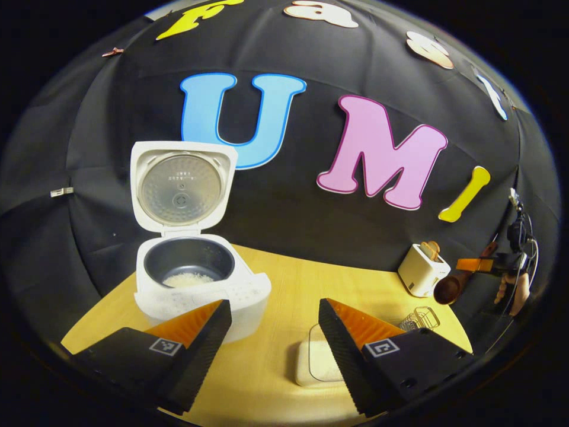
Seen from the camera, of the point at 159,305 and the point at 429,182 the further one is the point at 429,182.
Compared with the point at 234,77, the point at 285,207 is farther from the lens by 20.6 cm.
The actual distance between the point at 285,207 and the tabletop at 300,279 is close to 27.4 cm.
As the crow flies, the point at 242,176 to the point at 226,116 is 19.3 cm.
